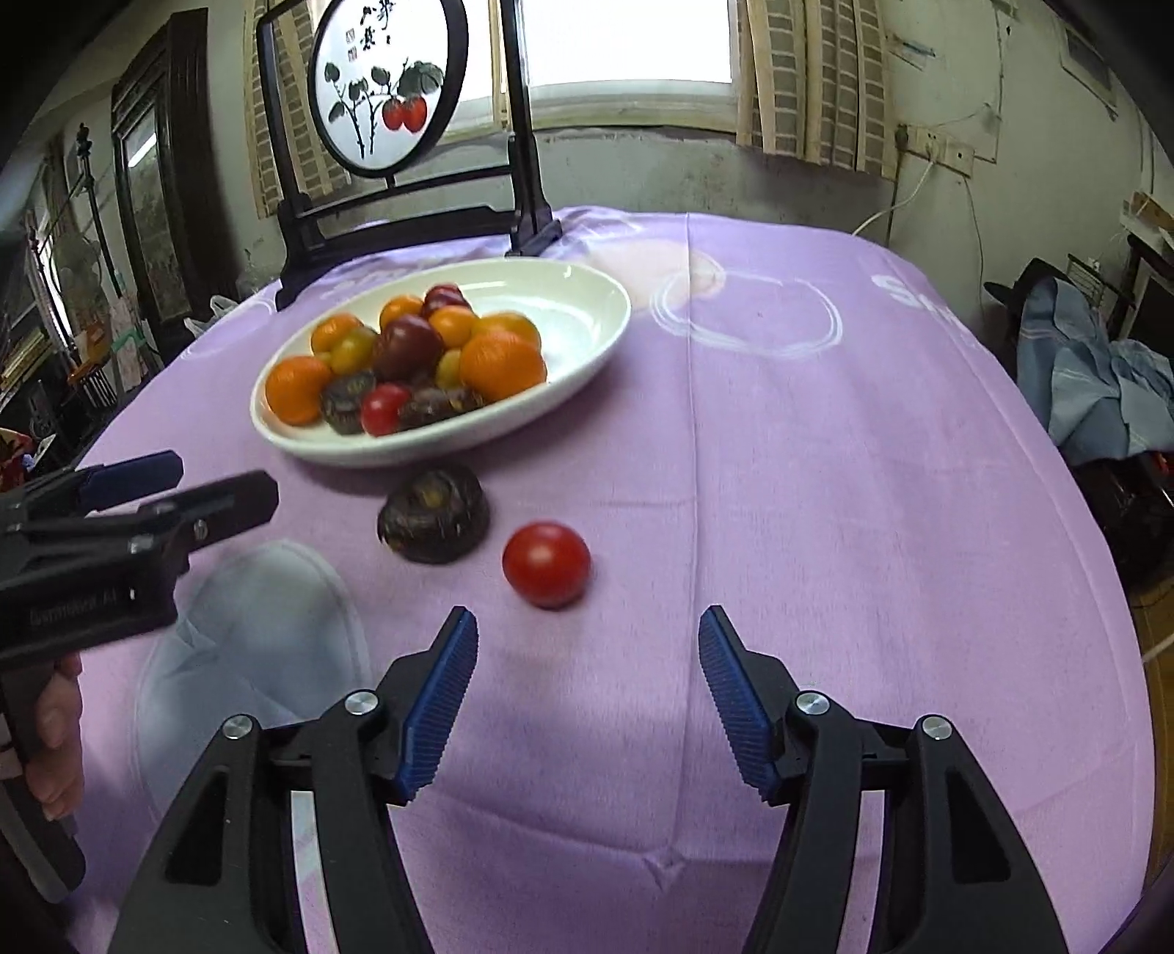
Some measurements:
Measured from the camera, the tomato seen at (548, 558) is 15.1 cm away.
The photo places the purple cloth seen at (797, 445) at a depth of 20.5 cm.
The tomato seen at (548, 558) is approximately 3.2 cm in width.
